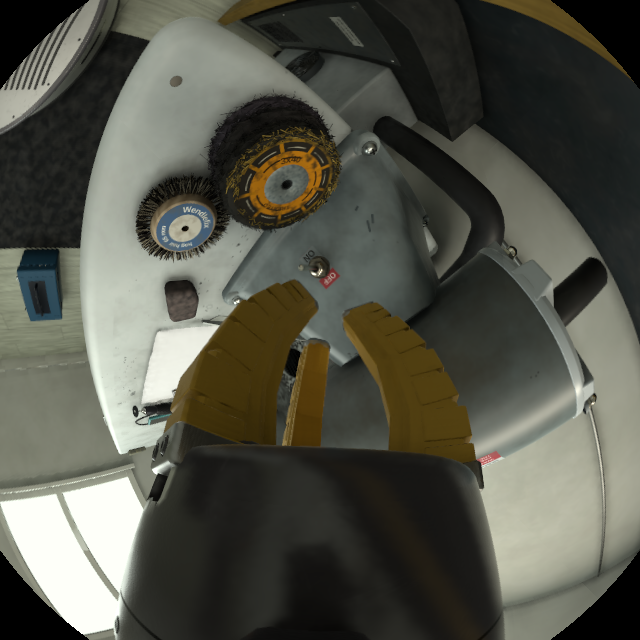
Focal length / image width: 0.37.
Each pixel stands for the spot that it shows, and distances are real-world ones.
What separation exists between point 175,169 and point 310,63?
0.644m

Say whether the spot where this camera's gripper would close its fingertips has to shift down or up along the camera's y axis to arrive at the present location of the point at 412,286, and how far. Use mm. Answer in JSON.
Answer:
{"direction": "up", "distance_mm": 28}

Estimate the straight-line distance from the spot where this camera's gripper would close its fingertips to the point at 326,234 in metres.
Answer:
0.082

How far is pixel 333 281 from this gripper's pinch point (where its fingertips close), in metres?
0.064

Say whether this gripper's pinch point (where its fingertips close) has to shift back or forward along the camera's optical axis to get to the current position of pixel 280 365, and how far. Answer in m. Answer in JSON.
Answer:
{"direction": "back", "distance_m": 0.062}

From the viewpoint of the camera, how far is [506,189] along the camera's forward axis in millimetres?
385

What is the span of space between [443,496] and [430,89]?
53.8 centimetres

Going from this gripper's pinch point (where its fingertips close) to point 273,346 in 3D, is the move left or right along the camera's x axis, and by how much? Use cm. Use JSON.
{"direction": "left", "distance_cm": 1.8}

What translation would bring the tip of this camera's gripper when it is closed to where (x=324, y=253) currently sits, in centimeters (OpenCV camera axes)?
(0.1, -5.6, 4.9)

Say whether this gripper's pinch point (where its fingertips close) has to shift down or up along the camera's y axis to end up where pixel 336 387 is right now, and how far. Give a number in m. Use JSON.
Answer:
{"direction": "down", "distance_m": 0.057}

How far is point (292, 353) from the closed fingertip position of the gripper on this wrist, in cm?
44.1

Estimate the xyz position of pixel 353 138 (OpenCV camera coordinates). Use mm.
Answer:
(24, -132, 137)

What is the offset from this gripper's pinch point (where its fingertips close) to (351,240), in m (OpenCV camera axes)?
(0.021, -0.064, 0.037)

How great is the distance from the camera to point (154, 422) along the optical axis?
0.494 meters

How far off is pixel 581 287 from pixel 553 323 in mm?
96

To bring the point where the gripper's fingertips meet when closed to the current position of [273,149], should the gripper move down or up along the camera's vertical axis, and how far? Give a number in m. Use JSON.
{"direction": "up", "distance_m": 0.084}

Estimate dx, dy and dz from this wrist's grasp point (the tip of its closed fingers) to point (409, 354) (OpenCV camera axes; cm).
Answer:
(3.2, 1.0, -4.9)

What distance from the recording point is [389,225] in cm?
16.3

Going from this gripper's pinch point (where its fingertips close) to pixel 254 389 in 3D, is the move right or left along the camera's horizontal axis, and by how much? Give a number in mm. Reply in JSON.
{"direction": "left", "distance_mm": 20}

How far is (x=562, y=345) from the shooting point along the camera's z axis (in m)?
0.085
